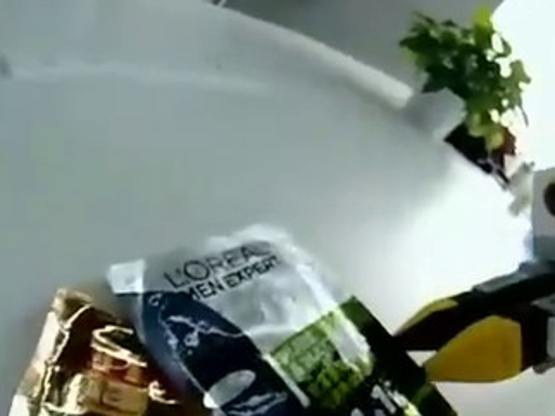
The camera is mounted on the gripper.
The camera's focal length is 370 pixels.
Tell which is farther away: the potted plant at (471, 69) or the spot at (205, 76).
the potted plant at (471, 69)
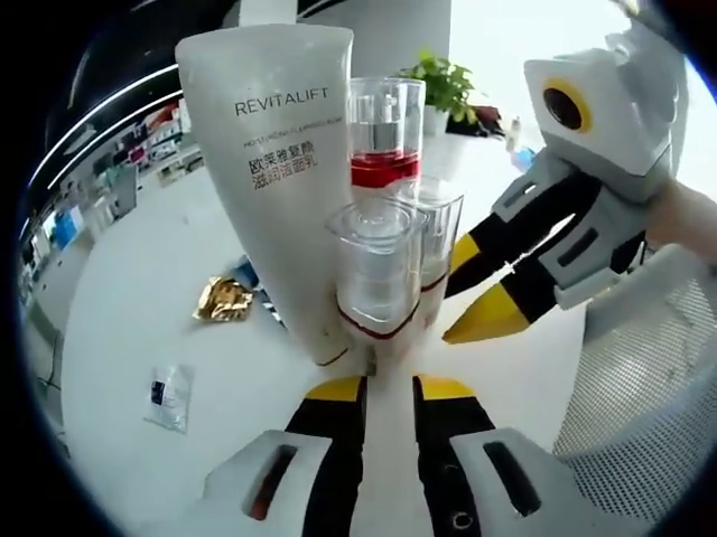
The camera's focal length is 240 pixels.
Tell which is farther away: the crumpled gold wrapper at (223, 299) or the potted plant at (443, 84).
the potted plant
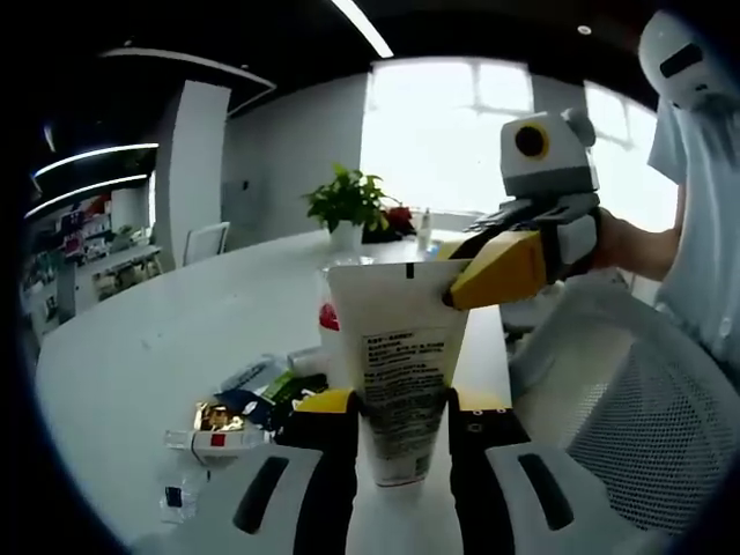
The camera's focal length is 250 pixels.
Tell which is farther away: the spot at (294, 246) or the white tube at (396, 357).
the spot at (294, 246)
